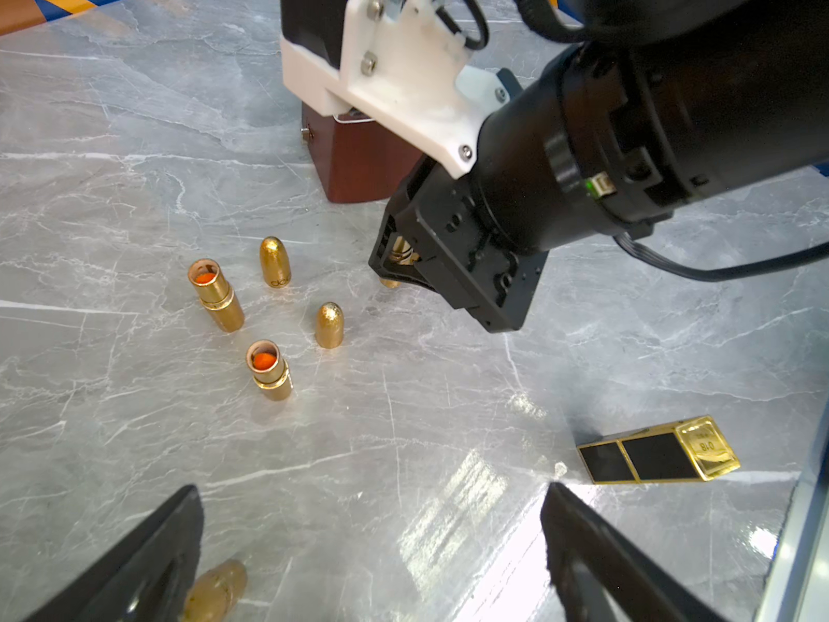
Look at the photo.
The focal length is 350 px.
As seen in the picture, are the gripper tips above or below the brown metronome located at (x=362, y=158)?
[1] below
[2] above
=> [1]
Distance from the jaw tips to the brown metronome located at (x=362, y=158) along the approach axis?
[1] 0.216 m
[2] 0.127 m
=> [1]
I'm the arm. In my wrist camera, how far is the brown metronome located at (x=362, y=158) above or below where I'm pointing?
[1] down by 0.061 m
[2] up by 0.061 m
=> [2]
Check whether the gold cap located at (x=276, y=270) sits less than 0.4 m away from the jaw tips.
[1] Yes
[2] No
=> [1]
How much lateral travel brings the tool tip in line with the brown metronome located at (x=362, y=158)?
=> left by 0.009 m
